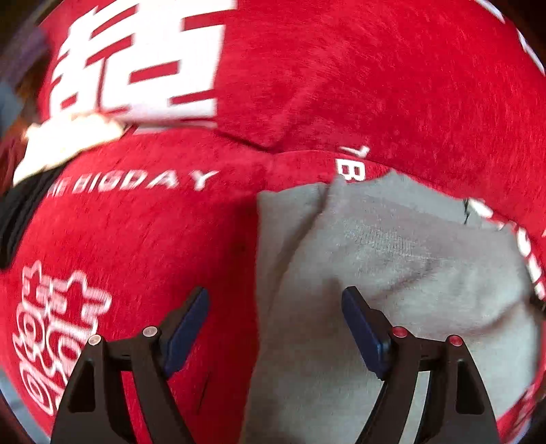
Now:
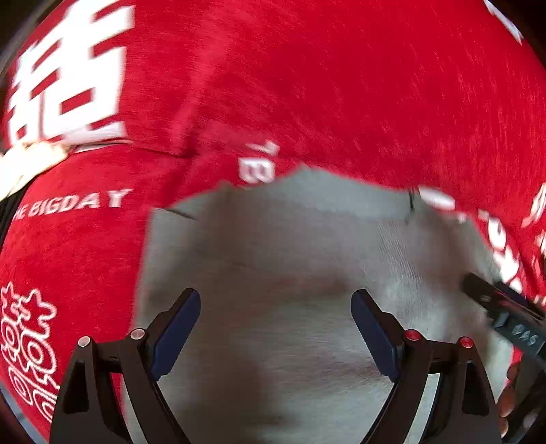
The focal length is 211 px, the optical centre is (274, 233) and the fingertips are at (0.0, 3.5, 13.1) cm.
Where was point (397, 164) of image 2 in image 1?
[458, 175]
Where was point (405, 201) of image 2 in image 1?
[461, 207]
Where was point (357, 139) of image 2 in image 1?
[436, 151]
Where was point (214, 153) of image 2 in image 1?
[309, 149]
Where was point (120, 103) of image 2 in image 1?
[216, 81]
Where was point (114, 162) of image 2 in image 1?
[190, 145]
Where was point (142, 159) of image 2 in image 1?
[225, 146]
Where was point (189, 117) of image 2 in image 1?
[296, 109]
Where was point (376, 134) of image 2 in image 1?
[451, 149]
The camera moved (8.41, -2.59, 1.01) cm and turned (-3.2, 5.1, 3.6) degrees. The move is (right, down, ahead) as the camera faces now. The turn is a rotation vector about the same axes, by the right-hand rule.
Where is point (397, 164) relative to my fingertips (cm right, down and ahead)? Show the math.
Match in image 1: (458, 175)
Lens distortion: too large to triangulate
Estimated depth ≈ 19.0 cm
Right of the camera ≈ 13.1 cm
Down from the camera ≈ -7.4 cm
Offset = (right, down, depth) - fingertips = (13.1, -7.4, 19.0) - (0.0, 3.5, 13.1) = (13.1, -10.9, 5.9) cm
Between the fingers? no
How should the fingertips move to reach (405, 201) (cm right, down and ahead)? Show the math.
Match in image 1: (461, 207)
Lens distortion: too large to triangulate
Estimated depth ≈ 21.3 cm
Right of the camera ≈ 15.5 cm
Down from the camera ≈ -3.8 cm
Offset = (right, down, depth) - fingertips = (15.5, -3.8, 21.3) - (0.0, 3.5, 13.1) = (15.5, -7.3, 8.2) cm
Between the fingers? no
